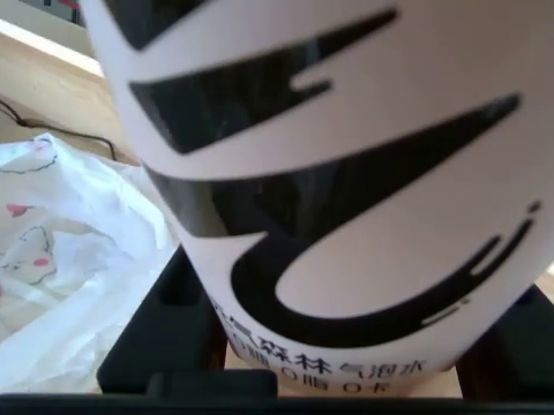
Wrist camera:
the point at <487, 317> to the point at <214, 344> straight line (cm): 5.3
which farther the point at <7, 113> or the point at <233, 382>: point at <7, 113>
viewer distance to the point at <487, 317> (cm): 6.4
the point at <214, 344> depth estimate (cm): 7.9
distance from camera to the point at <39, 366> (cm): 24.5
